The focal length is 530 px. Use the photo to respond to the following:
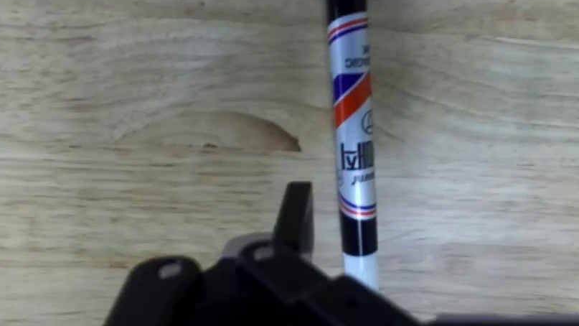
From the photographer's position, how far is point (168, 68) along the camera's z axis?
21.8cm

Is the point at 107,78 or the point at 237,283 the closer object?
the point at 237,283

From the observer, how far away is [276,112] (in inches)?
8.54

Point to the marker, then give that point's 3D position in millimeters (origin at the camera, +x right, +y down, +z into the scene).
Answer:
(352, 108), at (24, -21, 194)

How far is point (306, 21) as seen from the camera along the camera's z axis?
20.5 cm

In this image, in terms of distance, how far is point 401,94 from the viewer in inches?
8.17

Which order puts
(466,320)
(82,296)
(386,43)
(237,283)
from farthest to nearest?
(82,296)
(386,43)
(237,283)
(466,320)

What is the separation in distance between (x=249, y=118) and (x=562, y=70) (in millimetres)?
127

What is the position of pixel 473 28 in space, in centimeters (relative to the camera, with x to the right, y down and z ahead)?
(7.2, -5.3, 19.6)

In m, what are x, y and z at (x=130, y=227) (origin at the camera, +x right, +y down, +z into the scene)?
(-0.068, 0.027, 0.240)

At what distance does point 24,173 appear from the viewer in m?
0.239

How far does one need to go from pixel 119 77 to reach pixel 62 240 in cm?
7.8

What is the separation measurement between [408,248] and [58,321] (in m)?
0.162

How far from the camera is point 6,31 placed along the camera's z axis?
0.223 metres

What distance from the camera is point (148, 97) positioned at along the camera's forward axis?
0.223m

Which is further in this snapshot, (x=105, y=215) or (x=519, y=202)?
(x=105, y=215)

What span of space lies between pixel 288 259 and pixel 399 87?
4.48 inches

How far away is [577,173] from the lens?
0.206 m
